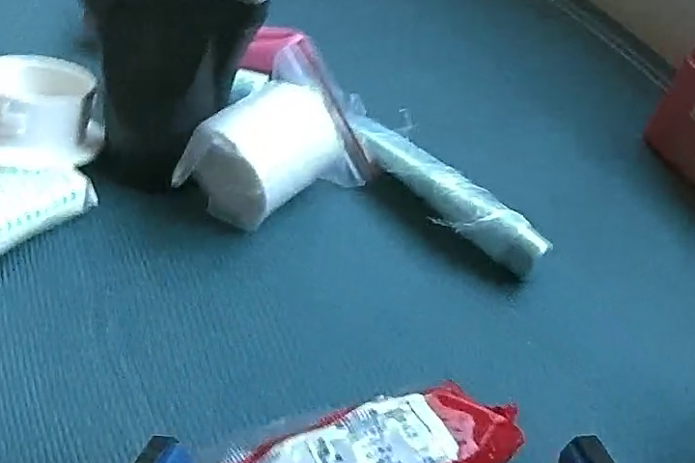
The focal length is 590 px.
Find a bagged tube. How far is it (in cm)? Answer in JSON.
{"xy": [451, 196], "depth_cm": 21.6}
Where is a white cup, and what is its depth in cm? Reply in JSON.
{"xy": [21, 101], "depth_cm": 18.5}
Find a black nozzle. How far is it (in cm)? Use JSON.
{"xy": [168, 79], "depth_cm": 19.4}
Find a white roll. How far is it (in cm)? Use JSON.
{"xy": [264, 167], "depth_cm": 18.9}
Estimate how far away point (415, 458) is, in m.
0.13
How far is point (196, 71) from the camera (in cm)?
19.2
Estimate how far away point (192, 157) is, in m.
0.20
